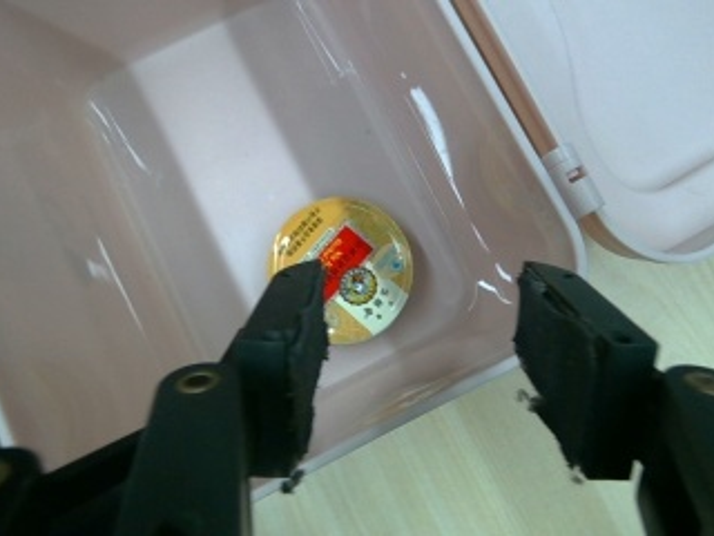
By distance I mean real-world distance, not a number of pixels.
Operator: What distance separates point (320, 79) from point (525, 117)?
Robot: approximately 15.6 cm
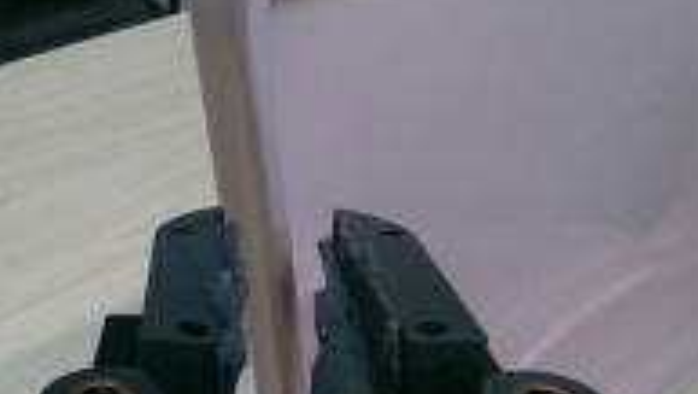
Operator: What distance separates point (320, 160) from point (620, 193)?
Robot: approximately 12.1 cm
